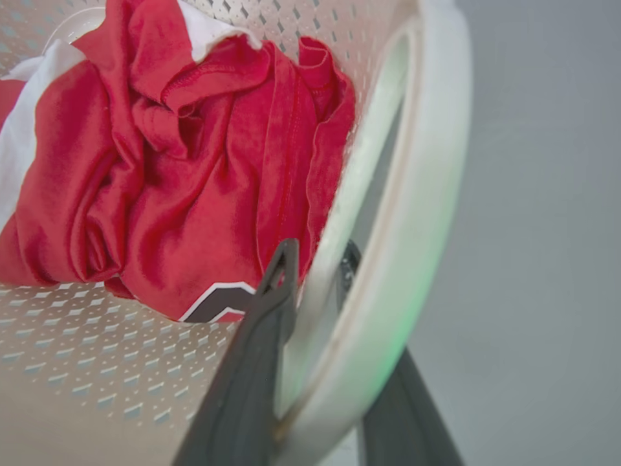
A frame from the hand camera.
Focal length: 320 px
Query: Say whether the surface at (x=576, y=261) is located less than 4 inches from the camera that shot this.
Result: No
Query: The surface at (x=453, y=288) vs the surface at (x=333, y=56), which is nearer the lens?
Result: The surface at (x=333, y=56)
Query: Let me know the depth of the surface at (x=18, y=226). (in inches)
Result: 6.6 inches
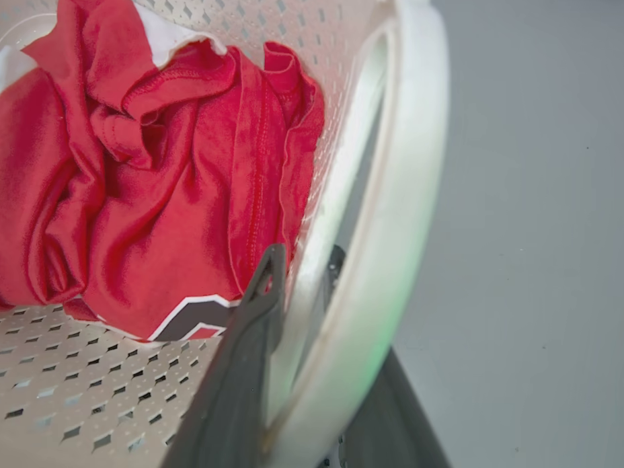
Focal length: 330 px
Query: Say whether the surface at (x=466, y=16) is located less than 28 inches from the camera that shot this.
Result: Yes
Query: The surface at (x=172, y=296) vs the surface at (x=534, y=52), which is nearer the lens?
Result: The surface at (x=172, y=296)
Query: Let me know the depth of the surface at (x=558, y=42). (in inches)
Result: 16.8 inches
